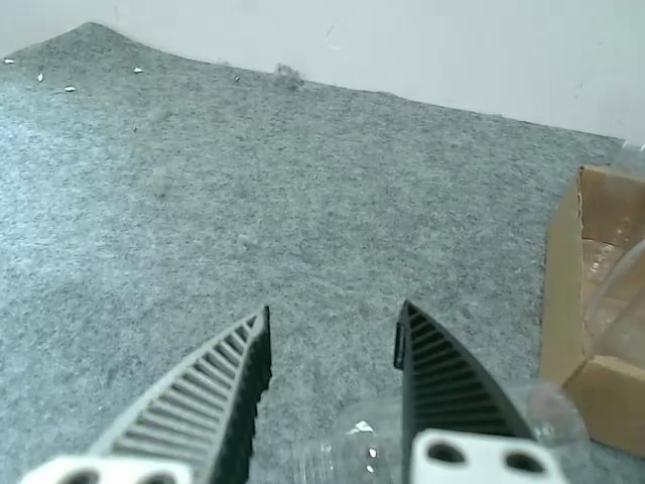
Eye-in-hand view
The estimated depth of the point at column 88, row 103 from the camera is 17.6 inches.
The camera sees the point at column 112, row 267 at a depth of 12.3 inches.
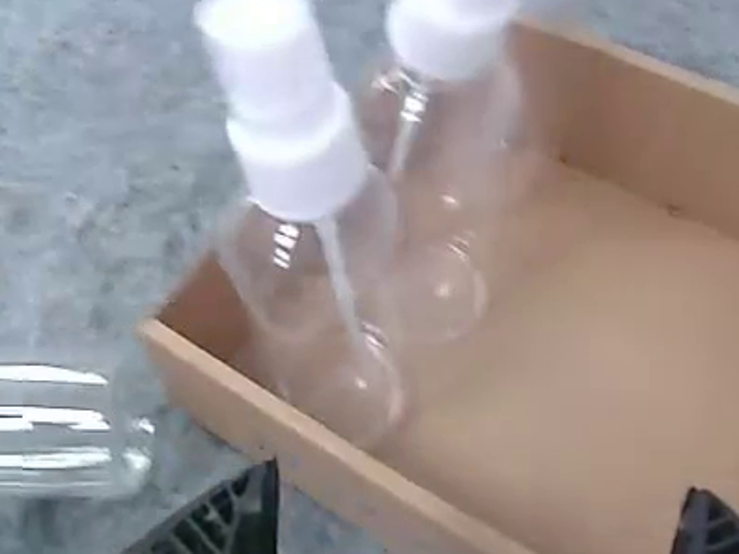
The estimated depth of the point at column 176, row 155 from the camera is 12.5 inches.
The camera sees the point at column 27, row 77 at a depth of 13.4 inches.
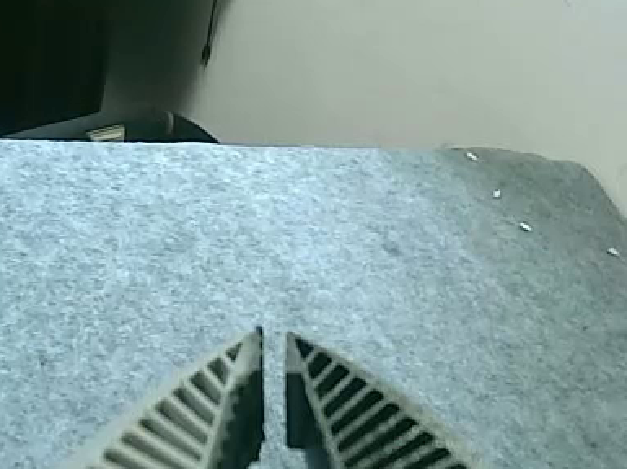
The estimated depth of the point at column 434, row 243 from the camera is 15.3 inches.
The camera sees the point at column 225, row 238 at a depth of 13.8 inches.
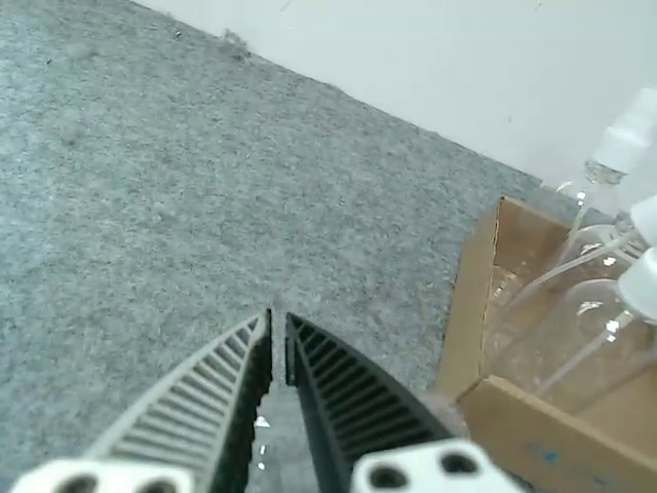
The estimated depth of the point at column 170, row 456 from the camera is 3.2 inches.
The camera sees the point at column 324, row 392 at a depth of 4.0 inches.
